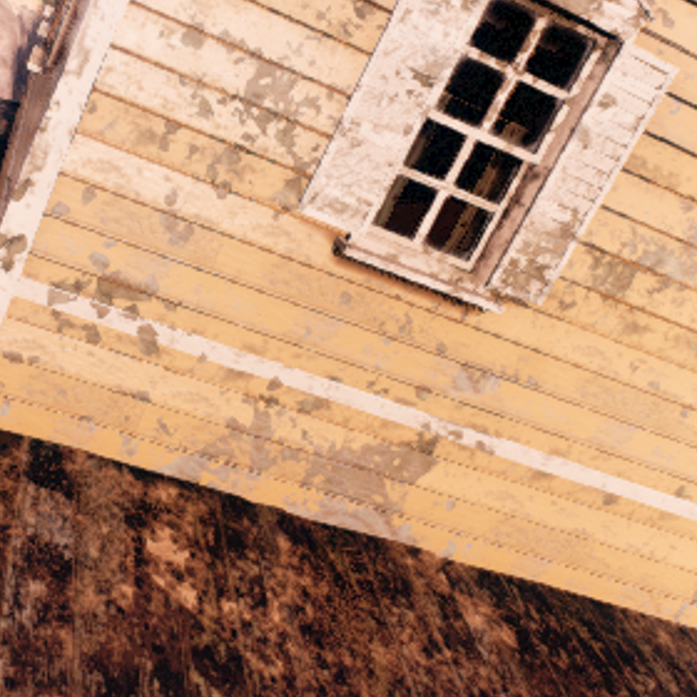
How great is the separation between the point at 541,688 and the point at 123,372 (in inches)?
107

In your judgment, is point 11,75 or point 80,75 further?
point 11,75

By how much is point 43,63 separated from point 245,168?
2.03 m

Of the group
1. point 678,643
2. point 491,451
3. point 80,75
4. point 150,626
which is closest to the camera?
point 80,75

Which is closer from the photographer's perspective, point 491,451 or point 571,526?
point 491,451

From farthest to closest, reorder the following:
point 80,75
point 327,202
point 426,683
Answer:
1. point 426,683
2. point 327,202
3. point 80,75

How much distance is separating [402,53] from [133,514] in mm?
2594

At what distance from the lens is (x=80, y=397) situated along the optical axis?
404 cm

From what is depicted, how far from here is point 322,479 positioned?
4767 millimetres

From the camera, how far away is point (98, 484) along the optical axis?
406cm

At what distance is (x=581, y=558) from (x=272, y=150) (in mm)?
3347

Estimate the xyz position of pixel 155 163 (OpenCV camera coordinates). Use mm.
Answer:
(-909, -872, 3590)

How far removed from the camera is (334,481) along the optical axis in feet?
15.8

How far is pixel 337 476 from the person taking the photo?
15.7 feet

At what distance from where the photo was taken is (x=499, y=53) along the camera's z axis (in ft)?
40.6

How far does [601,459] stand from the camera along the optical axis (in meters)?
5.34

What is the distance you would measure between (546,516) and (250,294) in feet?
7.90

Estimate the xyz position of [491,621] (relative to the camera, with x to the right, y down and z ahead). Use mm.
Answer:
(706, 1440, 5074)

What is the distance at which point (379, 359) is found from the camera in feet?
14.8

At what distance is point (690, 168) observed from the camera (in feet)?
15.0

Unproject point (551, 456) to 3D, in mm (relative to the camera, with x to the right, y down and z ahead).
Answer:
(1096, 561, 5192)

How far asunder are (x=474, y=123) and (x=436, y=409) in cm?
903

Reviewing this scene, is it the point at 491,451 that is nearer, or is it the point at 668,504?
the point at 491,451
